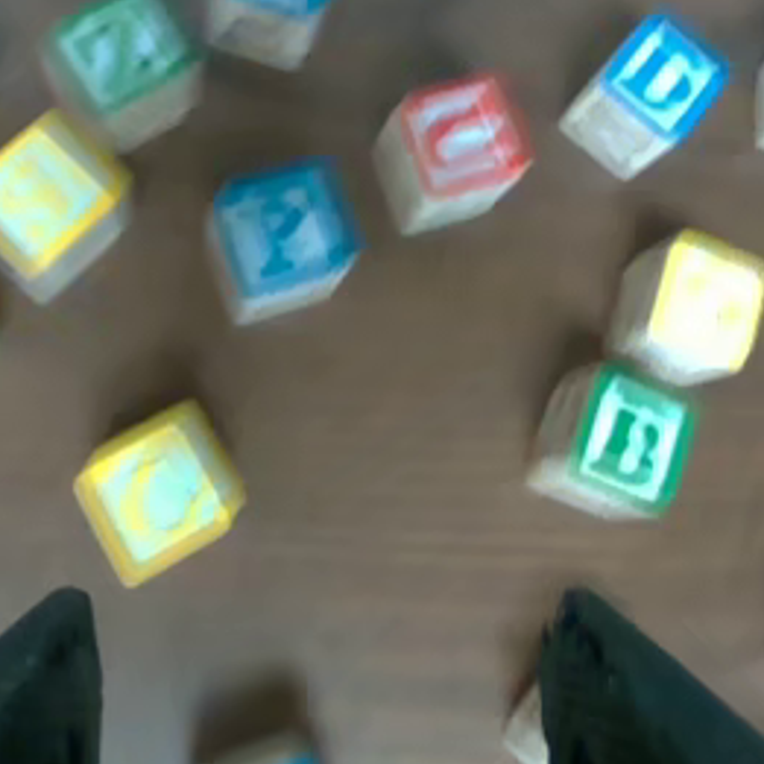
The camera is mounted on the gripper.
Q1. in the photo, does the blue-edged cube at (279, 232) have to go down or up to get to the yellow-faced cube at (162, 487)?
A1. Down.

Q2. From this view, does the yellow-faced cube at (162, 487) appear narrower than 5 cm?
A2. Yes.

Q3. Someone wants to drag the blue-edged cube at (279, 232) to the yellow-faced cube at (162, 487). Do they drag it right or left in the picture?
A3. Left.

